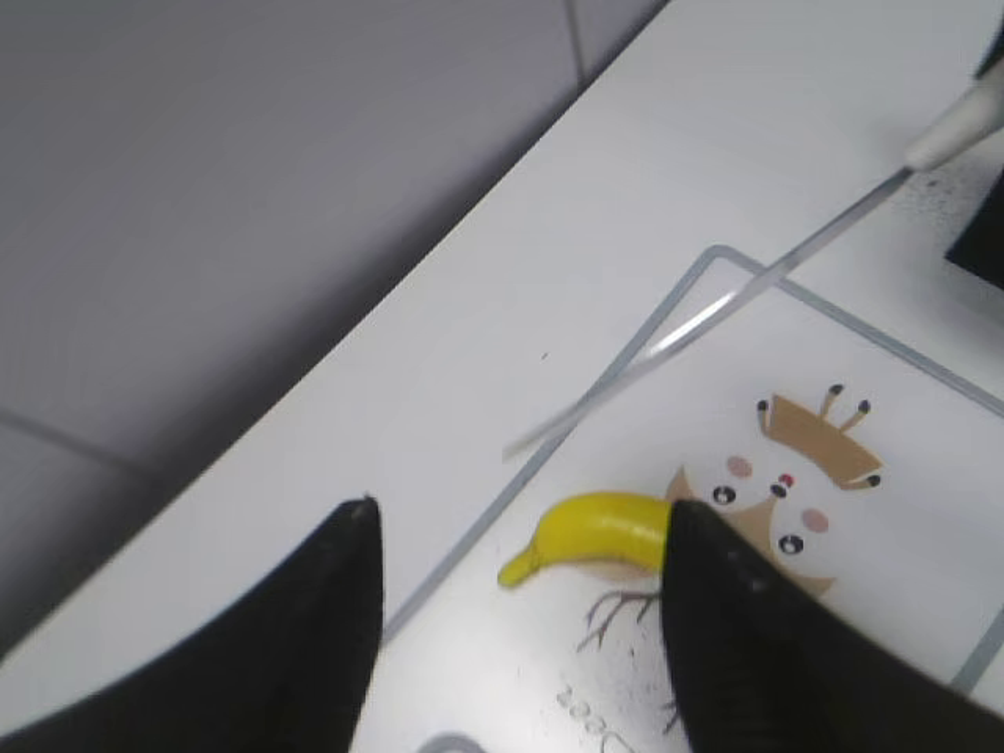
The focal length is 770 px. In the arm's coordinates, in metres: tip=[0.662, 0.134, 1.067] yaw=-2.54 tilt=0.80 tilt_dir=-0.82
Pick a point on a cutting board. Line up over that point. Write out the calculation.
Cutting board: at (887, 524)
Going straight down, the gripper lands at: (598, 665)
Error right in the picture ≈ 0.145 m
Error up in the picture ≈ 0.066 m
Picture right, in the arm's axes = (cos(yaw), sin(yaw)) = (cos(-2.54), sin(-2.54)) = (-0.824, -0.566)
Picture up, in the arm's axes = (-sin(yaw), cos(yaw)) = (0.566, -0.824)
Move = error right × picture right + error up × picture up = 0.145 × (-0.824, -0.566) + 0.066 × (0.566, -0.824) = (-0.082, -0.136) m
Target = tip + move = (0.662, 0.134) + (-0.082, -0.136) = (0.580, -0.002) m
Distance to move = √((-0.082)² + (-0.136)²) = 0.159 m
Already lined up (within 0.02 m)? 0.159 ≥ 0.02, so no
